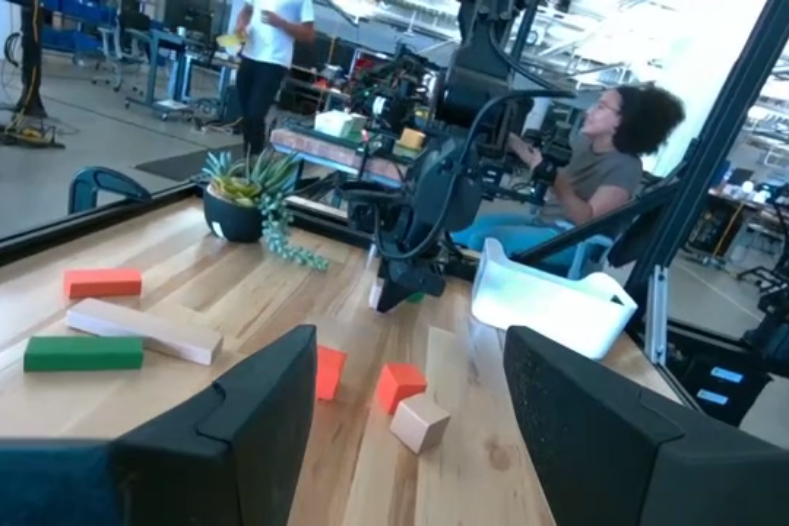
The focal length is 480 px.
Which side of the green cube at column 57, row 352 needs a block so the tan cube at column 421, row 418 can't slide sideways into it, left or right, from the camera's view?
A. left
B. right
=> B. right
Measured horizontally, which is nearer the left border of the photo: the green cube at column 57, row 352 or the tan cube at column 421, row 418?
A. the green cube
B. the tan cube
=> A. the green cube
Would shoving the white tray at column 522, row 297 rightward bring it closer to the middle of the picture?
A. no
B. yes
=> A. no
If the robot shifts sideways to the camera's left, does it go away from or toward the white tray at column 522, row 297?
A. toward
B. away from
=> B. away from
